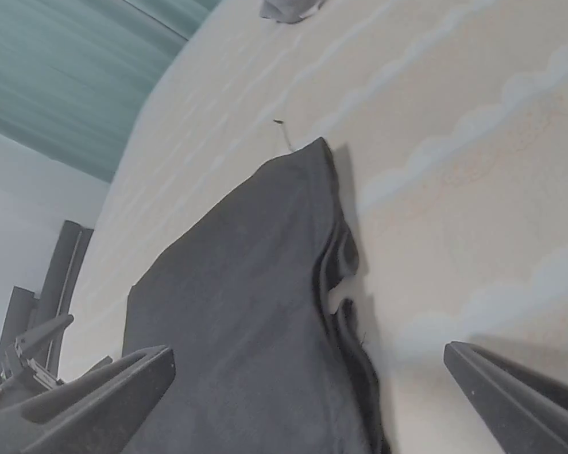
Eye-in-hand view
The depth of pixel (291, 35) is 303 mm.
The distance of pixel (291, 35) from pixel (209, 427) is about 375 mm.
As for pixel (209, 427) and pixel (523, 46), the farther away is pixel (209, 427).
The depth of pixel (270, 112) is 266 mm.
